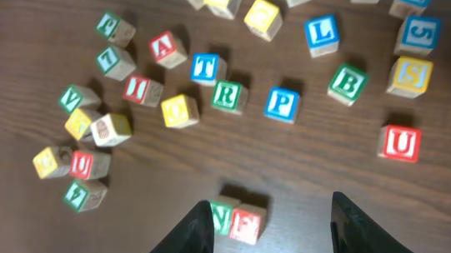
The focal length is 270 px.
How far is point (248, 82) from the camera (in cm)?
32.3
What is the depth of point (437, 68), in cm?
27.8
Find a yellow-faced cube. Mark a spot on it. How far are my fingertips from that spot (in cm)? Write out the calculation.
Where the fingertips would meet: pixel (263, 220), depth: about 9.5 cm
Yellow-faced cube: pixel (263, 22), depth: about 29.4 cm
Forward = object depth - fingertip depth = 29.4 - 9.5 = 19.9 cm
Right of the fingertips: about 0.0 cm
Down from the fingertips: about -14.2 cm
Total distance = sqrt(forward^2 + right^2 + down^2) = sqrt(19.9^2 + 0.0^2 + (-14.2)^2) = 24.4 cm
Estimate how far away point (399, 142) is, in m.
0.251
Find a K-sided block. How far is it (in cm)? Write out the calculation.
Position in the image: (113, 27)
Edges: (108, 40), (122, 19)
Apparent size = sqrt((122 - 108)^2 + (40 - 19)^2) = 25 px
True size: about 3.3 cm
Distance from the camera = focal length * true size / apparent size = 270 * 3.3 / 25 = 35.6 cm
